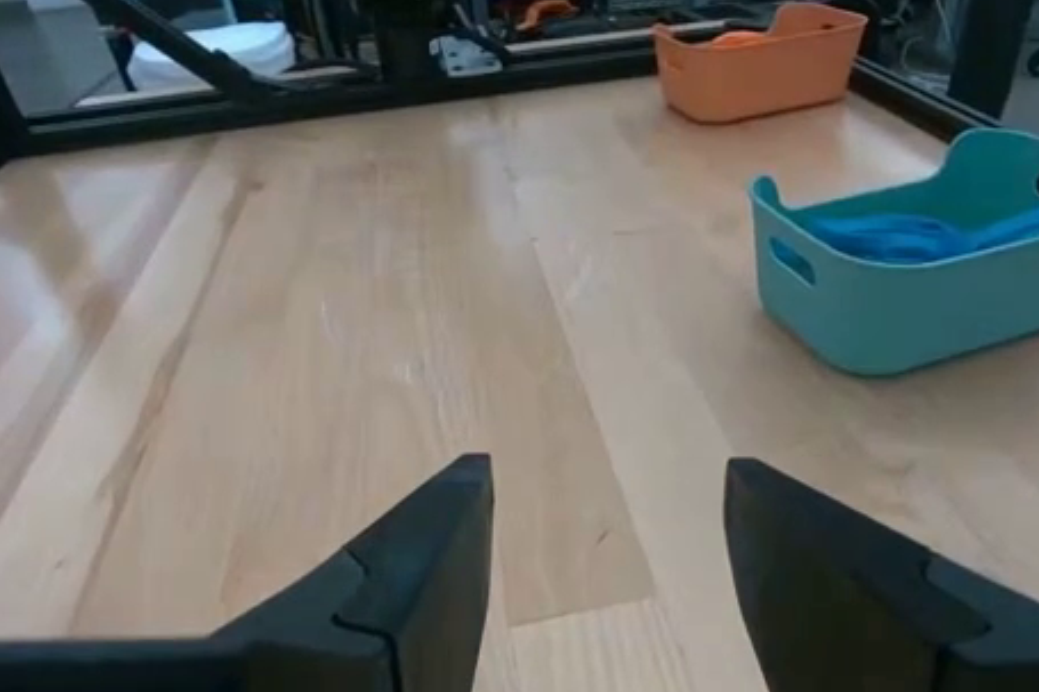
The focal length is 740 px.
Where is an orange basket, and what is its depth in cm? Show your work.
Position in the image: (750, 74)
Endpoints: (660, 79), (858, 45)
Span in the image = √((858 - 660)² + (79 - 45)²) = 201 px
Physical span ≈ 15.4 cm
Distance = focal length × physical span / span in the image = 740 × 15.4 / 201 = 56.7 cm
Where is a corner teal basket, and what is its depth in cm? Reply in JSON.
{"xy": [887, 318], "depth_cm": 28.6}
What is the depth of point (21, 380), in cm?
35.9
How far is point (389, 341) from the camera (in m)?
0.363
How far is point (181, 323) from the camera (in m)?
0.393
